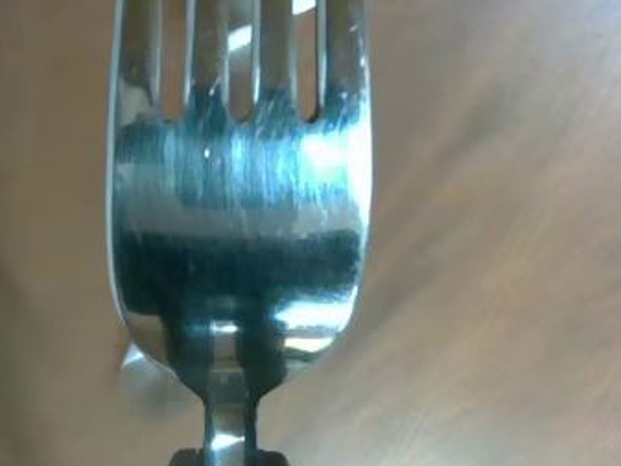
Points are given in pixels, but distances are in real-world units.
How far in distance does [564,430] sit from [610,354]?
1.13 inches

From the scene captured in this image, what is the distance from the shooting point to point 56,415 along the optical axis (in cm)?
17.7

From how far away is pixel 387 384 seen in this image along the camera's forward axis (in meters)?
0.181

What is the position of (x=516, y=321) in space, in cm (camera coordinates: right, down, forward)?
(5.7, 2.5, 17.6)

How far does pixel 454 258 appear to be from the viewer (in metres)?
0.166

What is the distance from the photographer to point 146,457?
0.186 meters

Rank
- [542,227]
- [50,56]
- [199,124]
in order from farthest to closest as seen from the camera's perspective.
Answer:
[542,227]
[50,56]
[199,124]

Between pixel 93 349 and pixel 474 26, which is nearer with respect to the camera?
pixel 474 26

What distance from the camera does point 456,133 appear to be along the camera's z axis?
15.3 centimetres

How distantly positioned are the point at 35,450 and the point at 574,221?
174 mm

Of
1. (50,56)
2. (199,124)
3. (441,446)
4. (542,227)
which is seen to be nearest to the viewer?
(199,124)

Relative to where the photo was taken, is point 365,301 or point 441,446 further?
point 441,446

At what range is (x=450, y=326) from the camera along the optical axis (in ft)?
0.573

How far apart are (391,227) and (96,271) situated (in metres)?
0.081

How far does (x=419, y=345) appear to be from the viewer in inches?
6.95

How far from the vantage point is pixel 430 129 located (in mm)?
152

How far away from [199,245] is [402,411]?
124 mm

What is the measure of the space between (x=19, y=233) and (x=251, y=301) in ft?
0.323

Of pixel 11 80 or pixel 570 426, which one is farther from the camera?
pixel 570 426

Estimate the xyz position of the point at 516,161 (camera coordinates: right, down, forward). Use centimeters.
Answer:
(5.0, -1.8, 15.7)

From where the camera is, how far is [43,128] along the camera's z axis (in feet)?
0.468

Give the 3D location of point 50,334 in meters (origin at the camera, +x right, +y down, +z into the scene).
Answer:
(-0.076, 0.030, 0.166)

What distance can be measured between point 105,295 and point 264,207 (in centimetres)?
9.5
